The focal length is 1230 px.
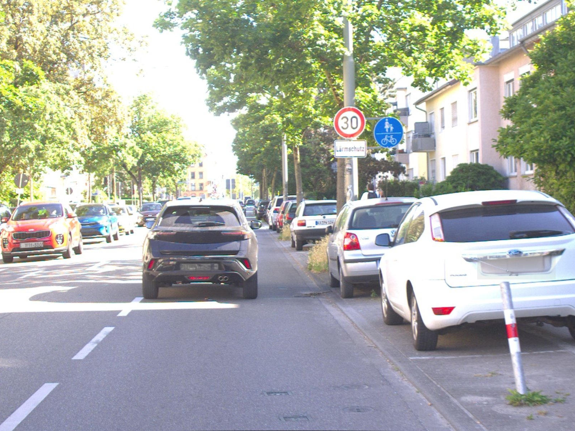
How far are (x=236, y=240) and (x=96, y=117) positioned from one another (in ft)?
134

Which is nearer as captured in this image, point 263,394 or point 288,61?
point 263,394

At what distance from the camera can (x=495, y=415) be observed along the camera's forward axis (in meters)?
8.40

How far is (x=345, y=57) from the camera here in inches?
941

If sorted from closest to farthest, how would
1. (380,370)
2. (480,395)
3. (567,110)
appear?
(480,395), (380,370), (567,110)

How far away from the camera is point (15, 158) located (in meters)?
58.5

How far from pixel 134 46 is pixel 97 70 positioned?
4638 mm

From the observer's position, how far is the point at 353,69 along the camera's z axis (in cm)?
2546

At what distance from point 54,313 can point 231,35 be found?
8.26 metres

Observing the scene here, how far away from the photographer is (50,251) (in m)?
33.5

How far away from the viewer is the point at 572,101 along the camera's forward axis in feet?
69.0

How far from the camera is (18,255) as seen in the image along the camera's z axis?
33.8 m

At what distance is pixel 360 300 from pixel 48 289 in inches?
222

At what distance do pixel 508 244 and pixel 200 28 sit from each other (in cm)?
1377

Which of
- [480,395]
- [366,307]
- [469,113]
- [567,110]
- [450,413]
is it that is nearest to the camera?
[450,413]

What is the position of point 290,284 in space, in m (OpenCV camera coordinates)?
(0.04, 1.20, 21.64)

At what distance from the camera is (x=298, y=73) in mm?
25483

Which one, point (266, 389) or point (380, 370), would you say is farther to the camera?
point (380, 370)

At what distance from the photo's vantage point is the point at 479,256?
36.4 feet

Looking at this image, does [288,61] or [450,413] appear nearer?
[450,413]

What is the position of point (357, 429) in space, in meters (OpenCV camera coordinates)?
(0.46, 1.39, 8.08)

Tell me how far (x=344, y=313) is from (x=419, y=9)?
1182 cm

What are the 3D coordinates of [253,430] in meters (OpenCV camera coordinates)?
(-0.23, 1.41, 8.11)
